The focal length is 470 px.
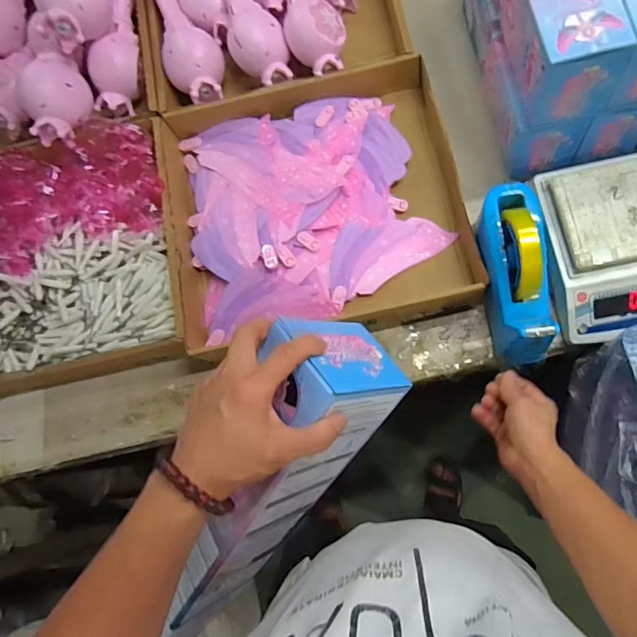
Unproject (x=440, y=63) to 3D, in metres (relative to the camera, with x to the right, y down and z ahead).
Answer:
(0.193, -0.394, 0.713)

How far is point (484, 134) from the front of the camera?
664mm

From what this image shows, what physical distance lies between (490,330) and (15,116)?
75.9 cm

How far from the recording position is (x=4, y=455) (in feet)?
2.271

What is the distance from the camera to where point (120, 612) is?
316 mm

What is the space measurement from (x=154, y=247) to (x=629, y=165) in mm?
644

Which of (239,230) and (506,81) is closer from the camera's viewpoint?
(506,81)

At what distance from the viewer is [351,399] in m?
0.360

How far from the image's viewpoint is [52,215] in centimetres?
74.3

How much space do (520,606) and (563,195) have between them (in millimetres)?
451

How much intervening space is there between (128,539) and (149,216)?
510 mm

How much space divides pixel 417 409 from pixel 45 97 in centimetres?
98.2

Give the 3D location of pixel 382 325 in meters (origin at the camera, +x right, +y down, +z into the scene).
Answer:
(0.090, 0.010, 0.620)

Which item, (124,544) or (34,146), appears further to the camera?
(34,146)

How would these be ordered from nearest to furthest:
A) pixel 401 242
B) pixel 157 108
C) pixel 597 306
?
pixel 597 306
pixel 401 242
pixel 157 108

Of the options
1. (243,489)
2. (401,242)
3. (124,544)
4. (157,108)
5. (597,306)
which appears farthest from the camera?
(157,108)

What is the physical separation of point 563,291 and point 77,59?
75.4 centimetres

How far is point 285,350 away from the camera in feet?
1.142

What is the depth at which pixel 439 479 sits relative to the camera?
1.214 m

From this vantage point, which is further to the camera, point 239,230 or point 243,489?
point 239,230

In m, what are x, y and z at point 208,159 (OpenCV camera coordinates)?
(-0.152, -0.232, 0.722)

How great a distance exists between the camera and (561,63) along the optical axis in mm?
437

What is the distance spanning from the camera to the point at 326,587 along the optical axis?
1.135 ft
